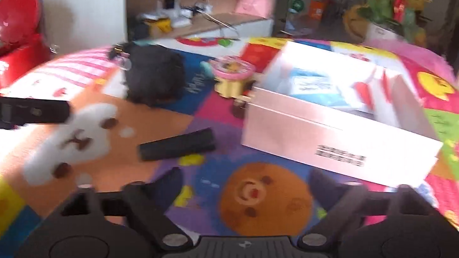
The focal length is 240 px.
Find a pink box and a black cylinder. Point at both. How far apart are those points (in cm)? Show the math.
Pink box: pixel (336, 141), depth ≈ 20.3 cm
Black cylinder: pixel (178, 144), depth ≈ 21.5 cm
Offset across the image ≈ 14.6 cm
Depth offset = 21.5 − 20.3 = 1.2 cm
Total distance = √(offset across the image² + depth offset²) = √(14.6² + 1.2²) = 14.6 cm
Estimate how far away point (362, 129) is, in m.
0.19
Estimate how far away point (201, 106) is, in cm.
29.8
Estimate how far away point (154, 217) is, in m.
0.06
